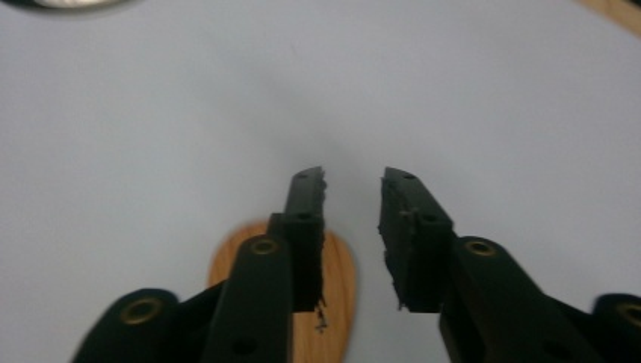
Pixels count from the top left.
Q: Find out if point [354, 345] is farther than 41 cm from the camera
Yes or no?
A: No
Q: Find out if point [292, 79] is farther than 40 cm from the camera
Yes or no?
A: No
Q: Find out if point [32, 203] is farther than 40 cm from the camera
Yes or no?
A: No
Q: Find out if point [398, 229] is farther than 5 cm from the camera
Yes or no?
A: Yes
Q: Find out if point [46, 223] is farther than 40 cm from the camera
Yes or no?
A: No
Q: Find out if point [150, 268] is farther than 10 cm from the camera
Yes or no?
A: Yes
